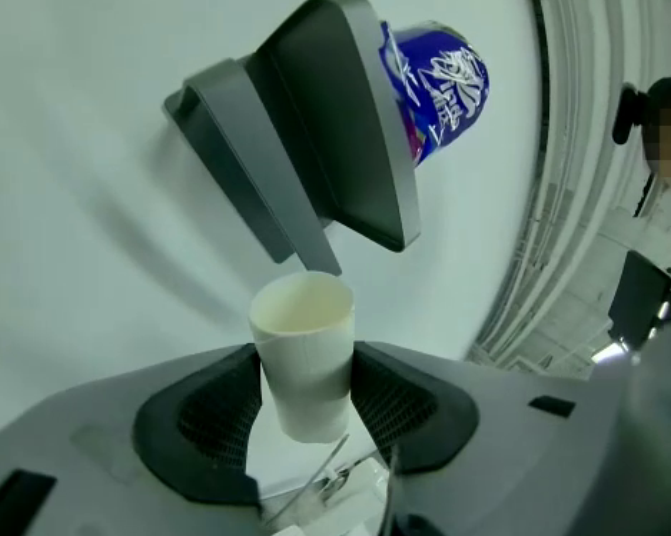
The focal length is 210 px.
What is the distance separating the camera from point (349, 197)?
180 mm

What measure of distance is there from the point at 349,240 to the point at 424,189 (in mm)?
156

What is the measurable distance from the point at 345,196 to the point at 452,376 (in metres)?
0.157

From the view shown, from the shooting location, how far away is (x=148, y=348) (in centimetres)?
16.0

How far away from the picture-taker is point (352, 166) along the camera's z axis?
14.1 cm

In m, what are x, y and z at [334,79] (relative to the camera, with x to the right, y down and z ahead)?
(0.003, -0.097, 0.088)

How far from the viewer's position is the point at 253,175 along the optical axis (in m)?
0.078

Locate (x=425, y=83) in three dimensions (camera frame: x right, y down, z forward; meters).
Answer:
(0.055, -0.100, 0.093)

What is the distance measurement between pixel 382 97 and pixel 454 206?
1.282 ft

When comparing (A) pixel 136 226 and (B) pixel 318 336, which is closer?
(B) pixel 318 336

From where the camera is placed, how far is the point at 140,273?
0.425 ft

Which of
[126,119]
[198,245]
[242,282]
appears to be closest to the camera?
[126,119]

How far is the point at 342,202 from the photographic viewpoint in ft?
0.650

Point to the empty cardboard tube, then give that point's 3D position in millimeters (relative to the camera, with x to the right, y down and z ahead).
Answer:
[302,355], at (-13, 36, 86)

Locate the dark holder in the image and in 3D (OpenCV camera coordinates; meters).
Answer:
(332, 132), at (0.000, -0.090, 0.127)

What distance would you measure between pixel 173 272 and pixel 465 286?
89.7 cm

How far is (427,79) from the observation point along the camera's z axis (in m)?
0.092

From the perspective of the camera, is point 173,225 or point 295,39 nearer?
point 295,39

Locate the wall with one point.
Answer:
(55,89)

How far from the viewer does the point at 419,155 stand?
12.7cm
